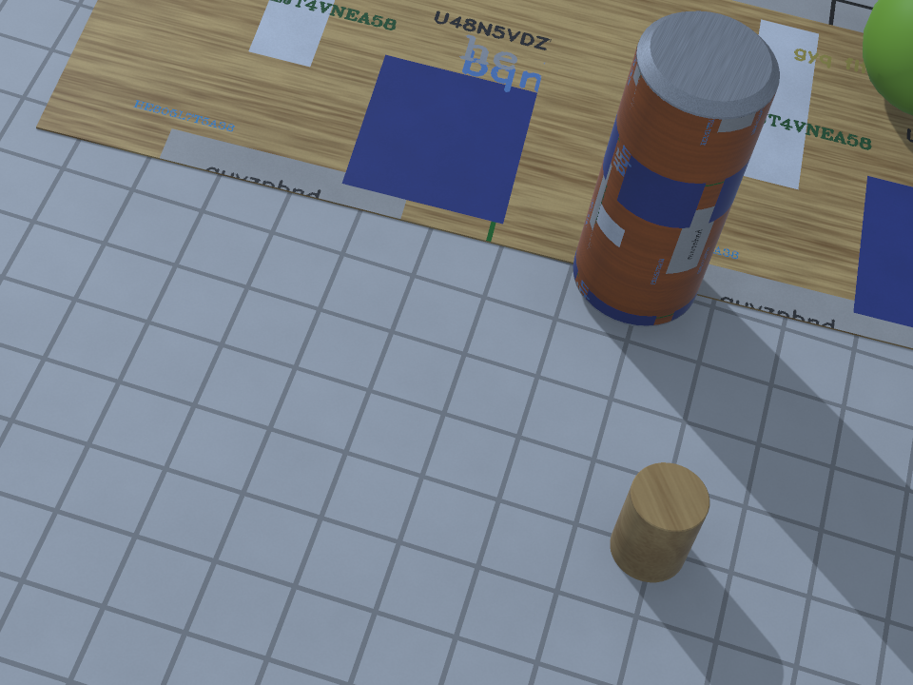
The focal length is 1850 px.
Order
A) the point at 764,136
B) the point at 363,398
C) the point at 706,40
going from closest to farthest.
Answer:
the point at 706,40 < the point at 363,398 < the point at 764,136

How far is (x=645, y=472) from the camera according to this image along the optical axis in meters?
0.674

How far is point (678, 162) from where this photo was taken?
26.61 inches

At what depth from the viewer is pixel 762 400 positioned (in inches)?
29.49

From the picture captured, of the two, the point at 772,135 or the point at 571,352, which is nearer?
the point at 571,352

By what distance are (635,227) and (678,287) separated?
0.134 ft

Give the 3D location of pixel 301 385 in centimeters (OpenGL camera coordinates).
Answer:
(-6.0, -1.7, -72.3)

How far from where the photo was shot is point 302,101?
810 millimetres

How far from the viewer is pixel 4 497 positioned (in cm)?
67.7

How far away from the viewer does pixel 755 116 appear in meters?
0.663

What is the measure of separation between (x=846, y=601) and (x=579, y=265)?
0.564 feet

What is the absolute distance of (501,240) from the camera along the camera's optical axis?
0.779 metres

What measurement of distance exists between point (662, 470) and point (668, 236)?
94 mm

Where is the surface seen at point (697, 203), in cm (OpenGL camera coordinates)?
(9.0, 5.2, -69.4)

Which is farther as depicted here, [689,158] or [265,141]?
[265,141]

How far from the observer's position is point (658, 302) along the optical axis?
74.3cm

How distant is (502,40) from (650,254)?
17.5 cm
